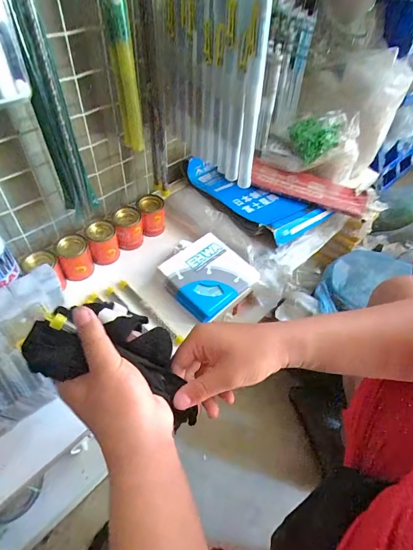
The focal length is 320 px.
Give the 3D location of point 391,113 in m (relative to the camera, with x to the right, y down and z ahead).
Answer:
(0.396, -0.346, 0.694)

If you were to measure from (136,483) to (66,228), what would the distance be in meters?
0.487

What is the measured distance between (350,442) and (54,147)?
23.37 inches

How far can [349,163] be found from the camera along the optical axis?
0.713m

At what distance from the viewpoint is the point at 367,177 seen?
2.780 feet

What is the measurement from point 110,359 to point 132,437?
66 millimetres

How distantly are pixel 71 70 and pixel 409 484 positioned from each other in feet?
2.111

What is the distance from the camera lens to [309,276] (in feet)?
3.176

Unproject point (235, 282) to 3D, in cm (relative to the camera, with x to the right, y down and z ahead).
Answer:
(5.0, 1.2, 55.6)

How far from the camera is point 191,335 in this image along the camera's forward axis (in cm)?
35.1

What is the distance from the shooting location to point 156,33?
0.511 m

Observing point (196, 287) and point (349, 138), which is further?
point (349, 138)

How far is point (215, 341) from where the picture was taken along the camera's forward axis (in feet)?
1.082

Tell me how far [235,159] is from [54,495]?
0.787 meters

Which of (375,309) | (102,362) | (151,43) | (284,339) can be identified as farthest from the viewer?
(151,43)

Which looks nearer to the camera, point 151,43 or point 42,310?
point 42,310

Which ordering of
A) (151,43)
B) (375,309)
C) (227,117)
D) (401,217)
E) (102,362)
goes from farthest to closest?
1. (401,217)
2. (151,43)
3. (227,117)
4. (375,309)
5. (102,362)

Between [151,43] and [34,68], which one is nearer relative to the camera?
[34,68]

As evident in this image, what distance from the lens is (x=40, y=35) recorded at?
347 mm

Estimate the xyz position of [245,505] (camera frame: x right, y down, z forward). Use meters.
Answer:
(0.080, 0.475, 0.669)

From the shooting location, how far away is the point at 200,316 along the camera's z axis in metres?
0.530

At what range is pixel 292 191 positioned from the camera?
2.240 ft

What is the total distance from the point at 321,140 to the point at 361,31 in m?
0.183
